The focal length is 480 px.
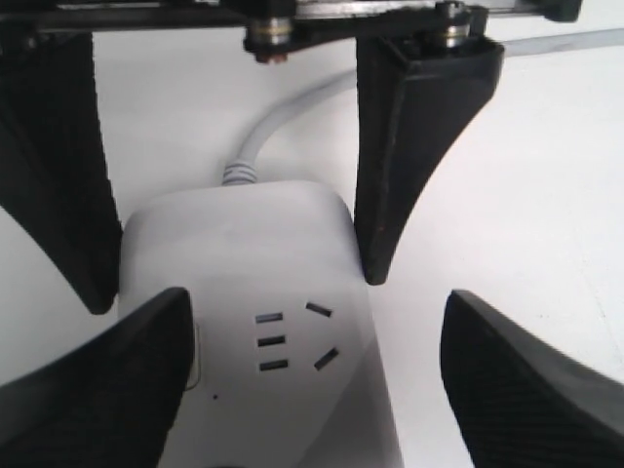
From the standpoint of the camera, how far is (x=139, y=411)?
0.09 m

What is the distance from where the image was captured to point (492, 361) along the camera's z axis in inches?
3.61

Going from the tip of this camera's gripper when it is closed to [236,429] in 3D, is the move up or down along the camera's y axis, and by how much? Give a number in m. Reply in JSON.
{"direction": "down", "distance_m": 0.021}

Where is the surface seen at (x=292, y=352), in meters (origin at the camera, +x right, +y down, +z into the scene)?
(-0.005, 0.038, 0.132)

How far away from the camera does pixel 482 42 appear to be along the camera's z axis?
10.3cm

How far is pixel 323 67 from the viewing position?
8.43 inches

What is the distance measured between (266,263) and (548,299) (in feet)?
0.34

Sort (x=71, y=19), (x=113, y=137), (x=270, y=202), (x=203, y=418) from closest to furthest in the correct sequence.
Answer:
(x=71, y=19)
(x=203, y=418)
(x=270, y=202)
(x=113, y=137)

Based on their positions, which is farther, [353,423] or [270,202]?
[270,202]

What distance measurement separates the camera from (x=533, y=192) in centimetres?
19.4

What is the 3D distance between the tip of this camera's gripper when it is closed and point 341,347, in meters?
0.02

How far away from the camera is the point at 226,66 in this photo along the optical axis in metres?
0.21

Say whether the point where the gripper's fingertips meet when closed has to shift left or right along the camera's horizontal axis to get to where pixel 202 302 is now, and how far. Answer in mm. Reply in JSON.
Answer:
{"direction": "left", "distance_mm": 32}

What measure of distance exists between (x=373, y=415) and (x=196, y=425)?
0.05 meters

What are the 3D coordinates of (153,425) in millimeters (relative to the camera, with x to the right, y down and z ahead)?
(-31, 42, 96)

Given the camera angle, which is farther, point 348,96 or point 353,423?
point 348,96

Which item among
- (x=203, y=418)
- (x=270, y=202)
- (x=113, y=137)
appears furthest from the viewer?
(x=113, y=137)

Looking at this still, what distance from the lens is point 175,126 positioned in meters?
0.20

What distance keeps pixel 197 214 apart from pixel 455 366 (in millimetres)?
86

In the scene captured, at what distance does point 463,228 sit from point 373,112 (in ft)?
0.26

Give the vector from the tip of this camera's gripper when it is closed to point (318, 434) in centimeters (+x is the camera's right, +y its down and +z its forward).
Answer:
(0.0, 2.3, 0.4)

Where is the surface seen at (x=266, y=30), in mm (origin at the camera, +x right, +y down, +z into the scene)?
(-8, -33, 86)

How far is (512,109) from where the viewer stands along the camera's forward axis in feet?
0.69

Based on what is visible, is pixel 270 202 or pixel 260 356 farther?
pixel 270 202

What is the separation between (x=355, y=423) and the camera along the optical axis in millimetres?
126

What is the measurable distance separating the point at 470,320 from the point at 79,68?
0.11 m

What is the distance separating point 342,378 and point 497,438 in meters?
0.05
